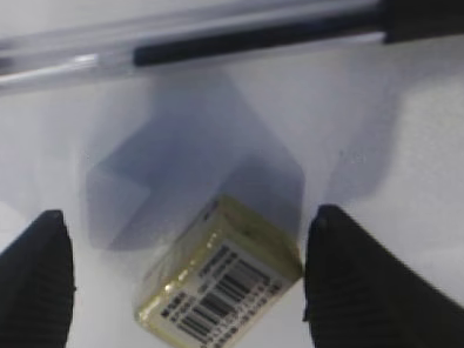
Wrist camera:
[INFO] the small yellow barcoded eraser longest visible dimension: 3 cm
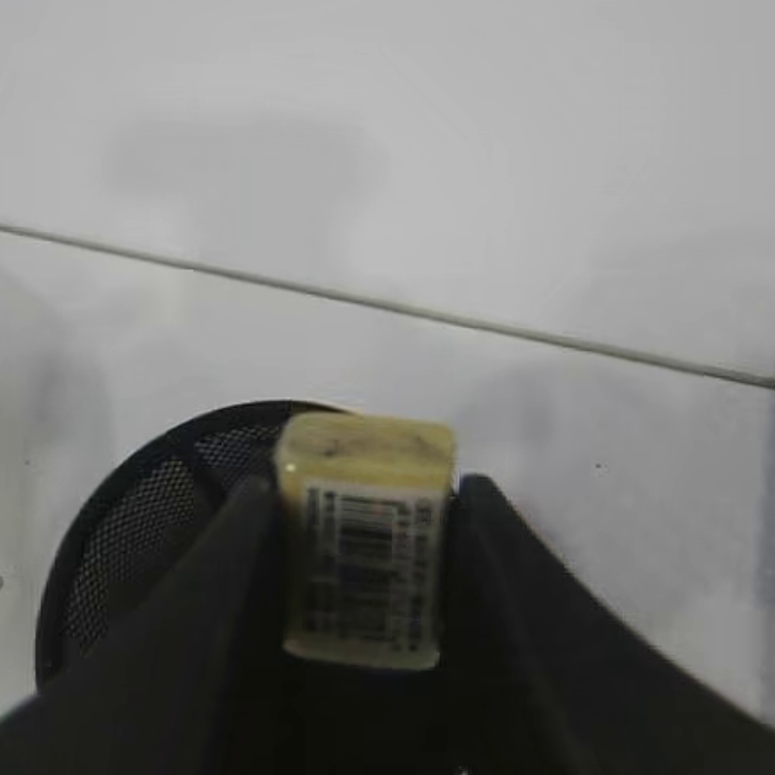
[INFO] the small yellowish eraser longest visible dimension: 3 cm
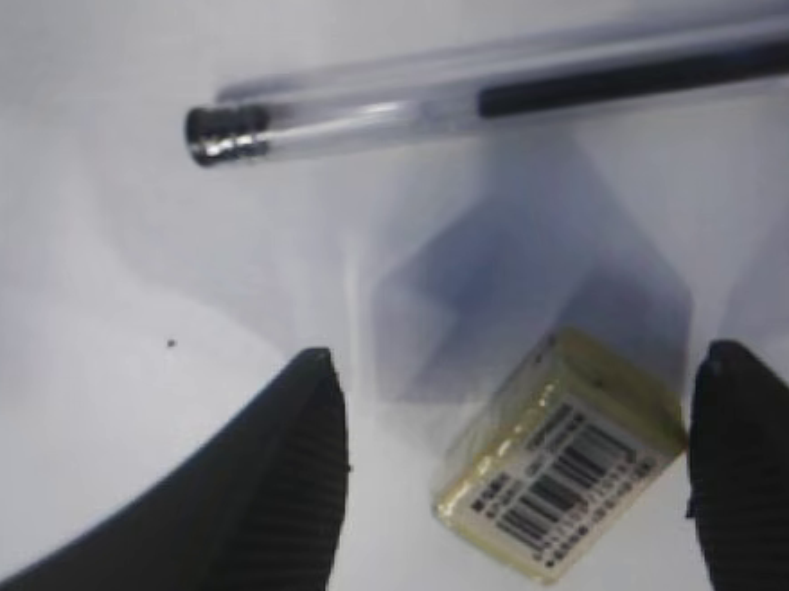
[INFO] the eraser longest visible dimension: 4 cm
